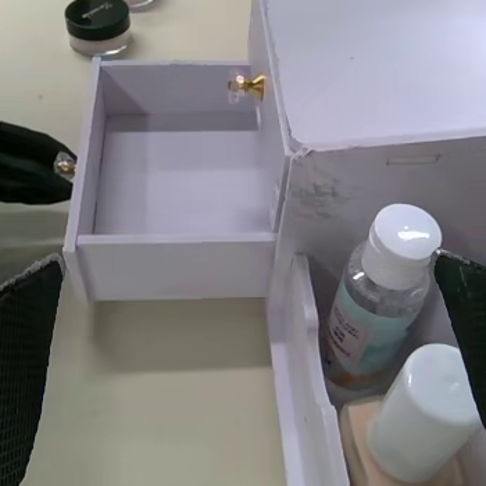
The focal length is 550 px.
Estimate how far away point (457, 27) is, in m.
0.24
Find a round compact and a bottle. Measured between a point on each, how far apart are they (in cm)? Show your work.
Round compact: pixel (97, 20), depth ~ 42.5 cm
Bottle: pixel (385, 283), depth ~ 18.3 cm
Difference in the image plane ~ 22.9 cm
Depth difference = 42.5 - 18.3 = 24.2 cm
Distance = sqrt(difference in the image plane**2 + depth difference**2) = sqrt(22.9**2 + 24.2**2) = 33.3 cm
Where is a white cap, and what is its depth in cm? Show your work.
Pixel: (403, 242)
Edges: (378, 282), (420, 209)
Apparent size = sqrt((420 - 378)**2 + (282 - 209)**2) = 84 px
Real size ~ 2.8 cm
Depth = focal length * real size / apparent size = 550 * 2.8 / 84 = 18.3 cm
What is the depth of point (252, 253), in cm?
25.2
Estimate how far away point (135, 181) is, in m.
0.33
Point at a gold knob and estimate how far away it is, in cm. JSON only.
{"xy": [243, 85], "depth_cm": 27.1}
